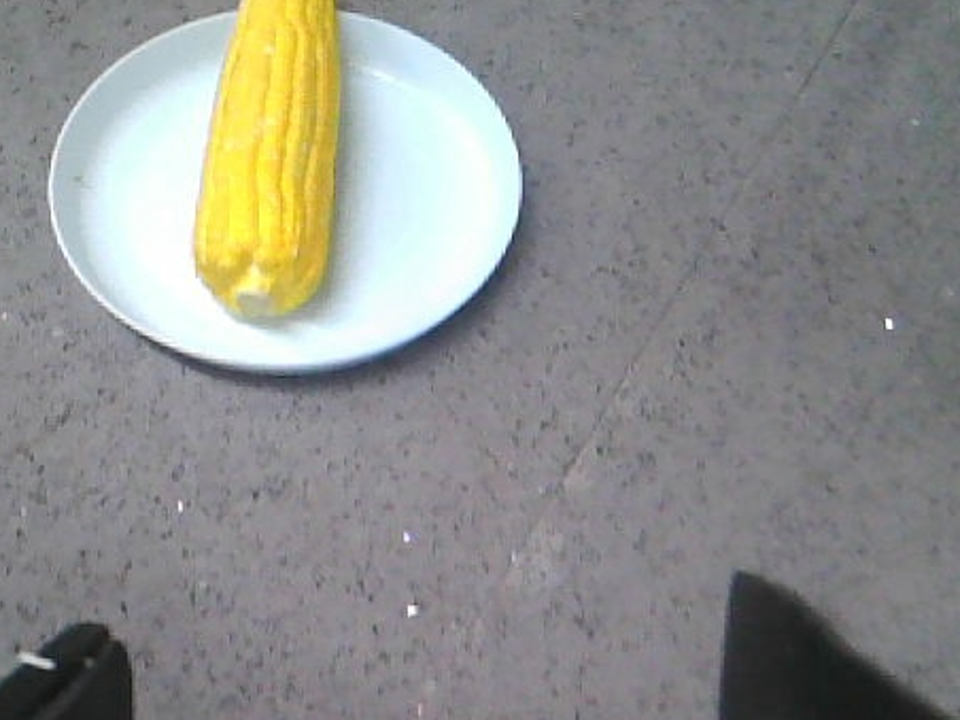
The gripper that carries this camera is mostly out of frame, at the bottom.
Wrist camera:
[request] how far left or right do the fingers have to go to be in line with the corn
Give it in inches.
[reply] 2 inches to the left.
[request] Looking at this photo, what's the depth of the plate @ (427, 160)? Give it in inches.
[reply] ~17 inches.
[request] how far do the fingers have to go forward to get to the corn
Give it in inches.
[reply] ~11 inches.
